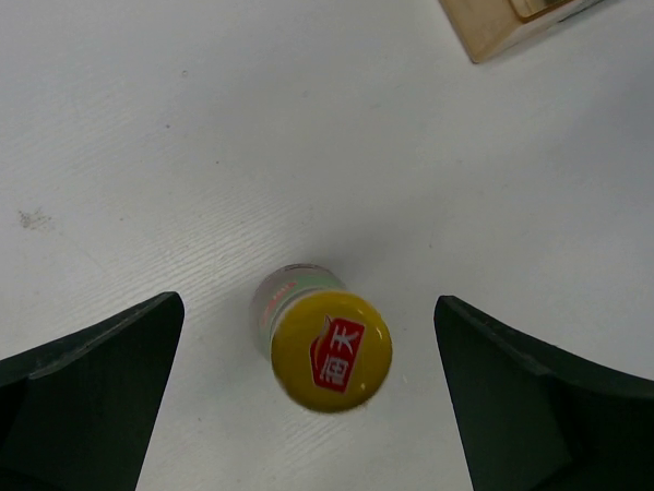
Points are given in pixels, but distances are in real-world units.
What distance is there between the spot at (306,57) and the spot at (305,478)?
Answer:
About 29 centimeters.
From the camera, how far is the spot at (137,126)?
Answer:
I'd estimate 29 centimeters.
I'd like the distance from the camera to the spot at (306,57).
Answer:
Somewhere near 31 centimeters.
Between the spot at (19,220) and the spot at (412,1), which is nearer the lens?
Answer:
The spot at (19,220) sits closer.
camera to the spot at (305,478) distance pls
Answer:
Approximately 29 centimeters.
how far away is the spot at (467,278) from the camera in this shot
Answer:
Around 31 centimeters.
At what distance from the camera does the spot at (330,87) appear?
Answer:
Approximately 31 centimeters.
